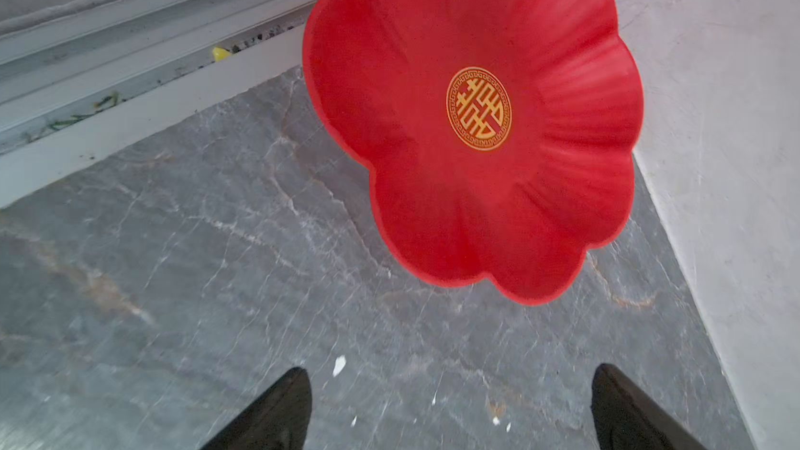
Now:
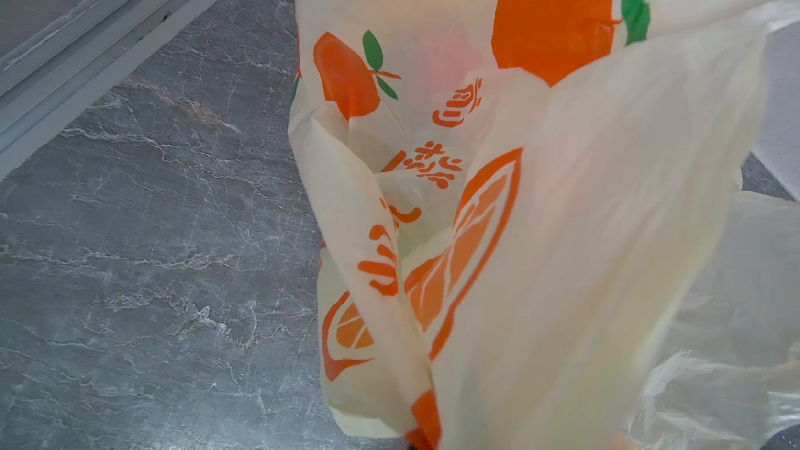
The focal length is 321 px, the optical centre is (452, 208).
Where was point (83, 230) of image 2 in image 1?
out of view
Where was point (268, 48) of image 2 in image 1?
[240, 200]
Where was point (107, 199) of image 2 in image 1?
out of view
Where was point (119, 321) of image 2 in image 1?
out of view
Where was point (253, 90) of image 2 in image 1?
[196, 262]
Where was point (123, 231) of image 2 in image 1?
out of view
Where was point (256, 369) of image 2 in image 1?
out of view
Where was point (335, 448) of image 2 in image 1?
out of view
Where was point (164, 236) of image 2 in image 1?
out of view
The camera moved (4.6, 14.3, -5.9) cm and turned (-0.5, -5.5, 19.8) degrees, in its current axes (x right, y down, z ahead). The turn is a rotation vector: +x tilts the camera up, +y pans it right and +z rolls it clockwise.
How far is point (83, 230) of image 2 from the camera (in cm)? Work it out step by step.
In image 1: out of view, so can't triangulate
Depth ≈ 18.8 cm
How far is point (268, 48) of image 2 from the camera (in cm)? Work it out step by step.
In image 1: (240, 200)
Lens distortion: small, but non-square pixels can throw off triangulation
Depth ≈ 24.1 cm
